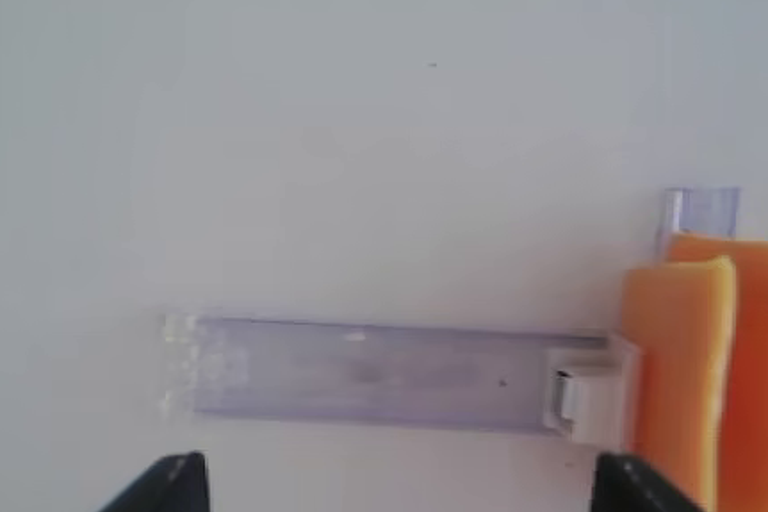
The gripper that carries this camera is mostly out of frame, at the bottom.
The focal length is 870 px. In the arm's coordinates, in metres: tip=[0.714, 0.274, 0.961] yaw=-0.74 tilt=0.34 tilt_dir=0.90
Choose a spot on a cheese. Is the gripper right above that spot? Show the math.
Cheese: pixel (751, 389)
Spot straight below the gripper: (406, 353)
Error right in the image: about 0.088 m
Error up in the image: about -0.001 m
Image right, in the arm's axes = (cos(yaw), sin(yaw)) = (cos(-0.74), sin(-0.74)) = (0.738, -0.674)
Image up, in the arm's axes = (-sin(yaw), cos(yaw)) = (0.674, 0.738)
Move = error right * image right + error up * image up = 0.088 * (0.738, -0.674) + (-0.001) * (0.674, 0.738) = (0.064, -0.060) m
New position = tip + move = (0.714, 0.274) + (0.064, -0.060) = (0.778, 0.214) m
Length of the move = sqrt(0.064^2 + (-0.060)^2) = 0.088 m
Lined up (within 0.02 m)? 0.088 >= 0.02, so no
